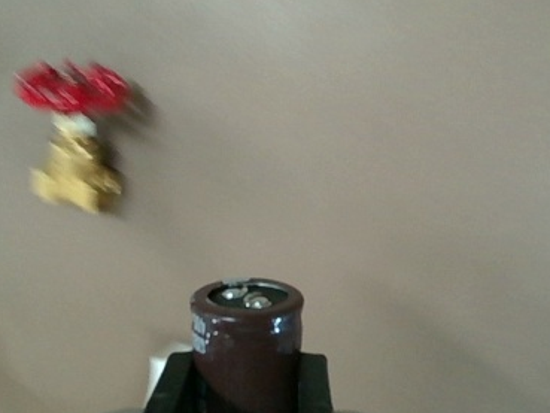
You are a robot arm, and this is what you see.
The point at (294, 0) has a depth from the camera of 0.281 m.
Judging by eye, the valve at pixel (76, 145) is 0.294 m from the camera.
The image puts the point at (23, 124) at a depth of 0.327 m.
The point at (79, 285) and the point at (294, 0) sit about 0.197 m from each other.
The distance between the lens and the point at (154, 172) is 0.311 m.
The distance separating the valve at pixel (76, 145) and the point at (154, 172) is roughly 0.042 m.
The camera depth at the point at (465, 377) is 0.288 m.
